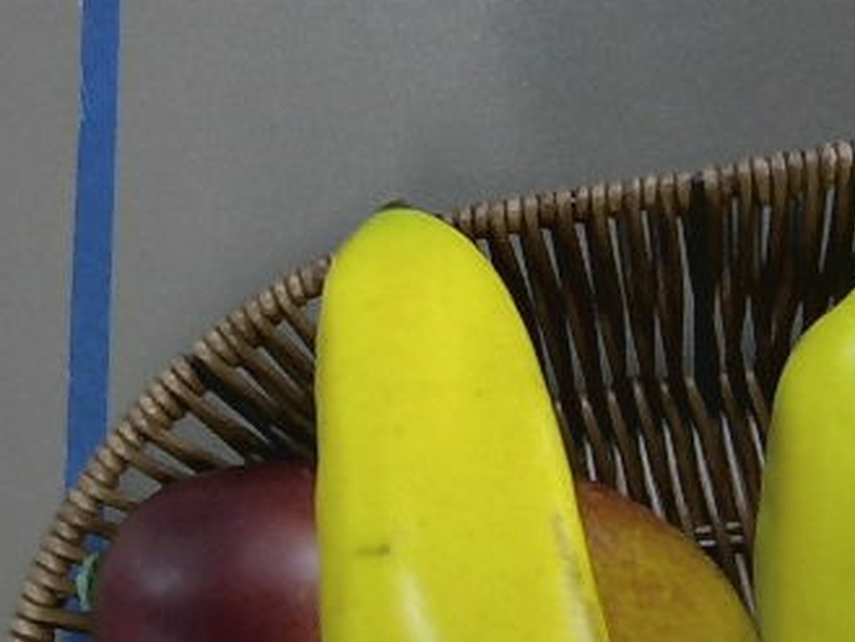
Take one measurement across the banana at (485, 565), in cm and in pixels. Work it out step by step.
Physical size: about 3.6 cm
Endpoints: (319, 577), (589, 559)
Apparent size = sqrt((589 - 319)^2 + (577 - 559)^2) = 271 px
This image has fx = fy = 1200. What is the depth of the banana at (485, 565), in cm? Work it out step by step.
Distance = focal length * physical size / apparent size = 1200 * 3.6 / 271 = 15.9 cm
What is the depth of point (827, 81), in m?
0.272
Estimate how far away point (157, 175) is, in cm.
29.5
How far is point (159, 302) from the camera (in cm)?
28.8
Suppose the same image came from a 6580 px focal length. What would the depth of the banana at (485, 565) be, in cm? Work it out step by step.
Distance = focal length * physical size / apparent size = 6580 * 3.6 / 271 = 87.4 cm
